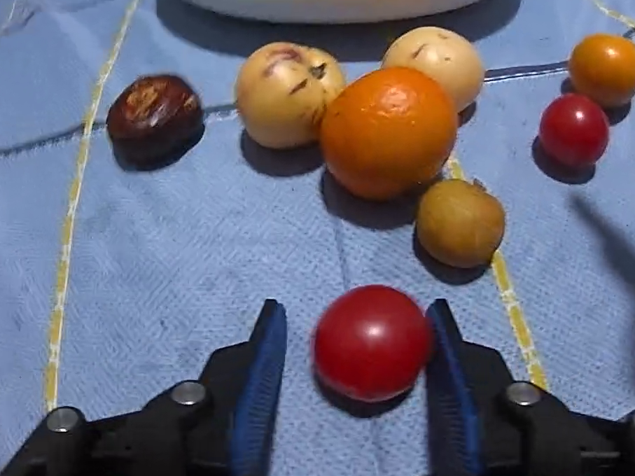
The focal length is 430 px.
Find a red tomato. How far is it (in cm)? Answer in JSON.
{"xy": [573, 129], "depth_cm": 14.7}
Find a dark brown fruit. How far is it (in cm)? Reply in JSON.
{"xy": [155, 110], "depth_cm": 15.4}
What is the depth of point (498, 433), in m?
0.069
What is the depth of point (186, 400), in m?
0.075
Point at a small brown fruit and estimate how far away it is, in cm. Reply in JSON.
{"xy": [459, 222], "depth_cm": 12.4}
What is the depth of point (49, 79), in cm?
20.7
